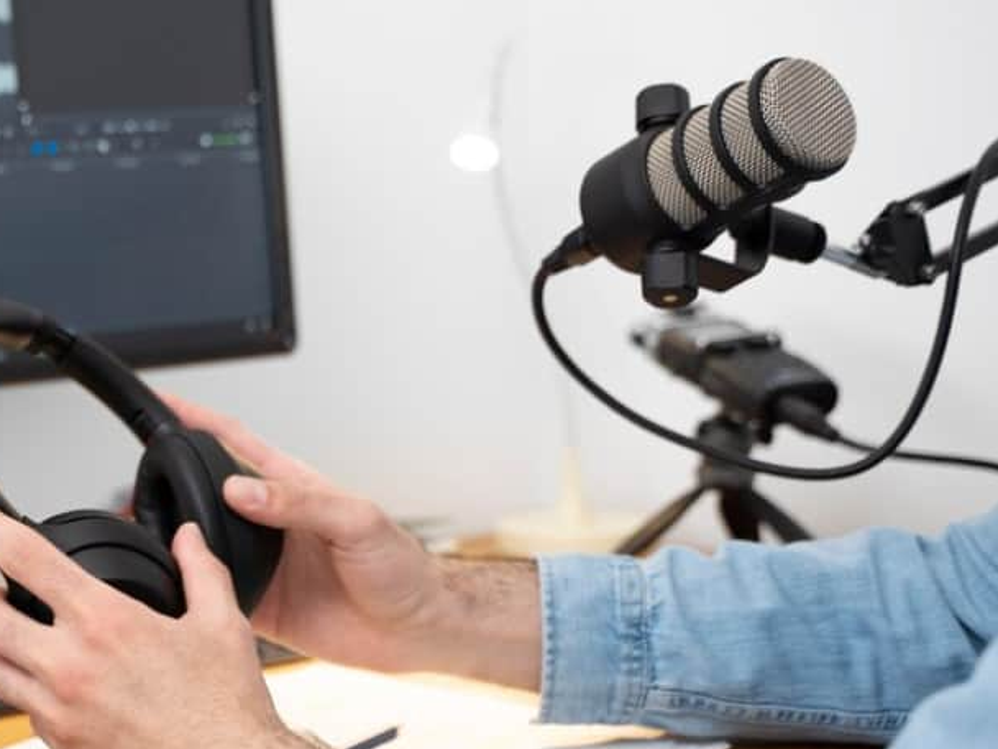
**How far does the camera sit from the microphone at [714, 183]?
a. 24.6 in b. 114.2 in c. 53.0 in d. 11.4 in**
c

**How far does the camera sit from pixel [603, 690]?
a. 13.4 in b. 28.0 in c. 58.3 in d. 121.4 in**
c

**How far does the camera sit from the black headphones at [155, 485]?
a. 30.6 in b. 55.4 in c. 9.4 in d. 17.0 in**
b

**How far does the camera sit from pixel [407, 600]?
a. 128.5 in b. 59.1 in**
b

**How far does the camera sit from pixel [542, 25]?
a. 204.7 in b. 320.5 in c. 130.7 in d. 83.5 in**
d

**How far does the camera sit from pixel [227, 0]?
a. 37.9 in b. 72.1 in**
b

